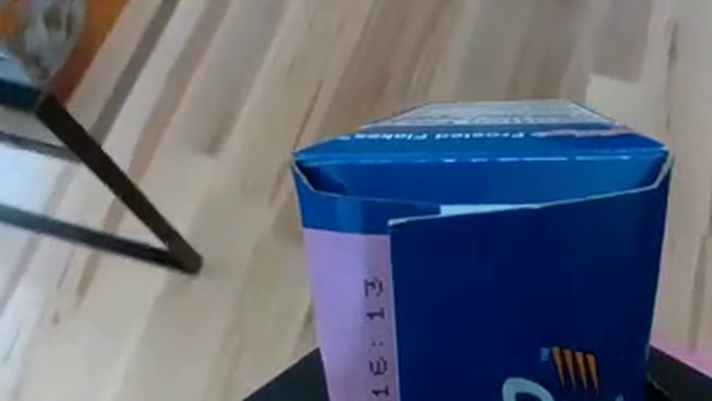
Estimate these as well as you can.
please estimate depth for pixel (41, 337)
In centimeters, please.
41.0
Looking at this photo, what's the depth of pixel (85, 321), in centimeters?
41.1
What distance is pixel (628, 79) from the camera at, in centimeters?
44.4
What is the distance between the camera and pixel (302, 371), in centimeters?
8.6
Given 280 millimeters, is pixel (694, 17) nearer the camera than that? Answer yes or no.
no
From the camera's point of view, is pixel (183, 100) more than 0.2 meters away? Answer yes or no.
yes
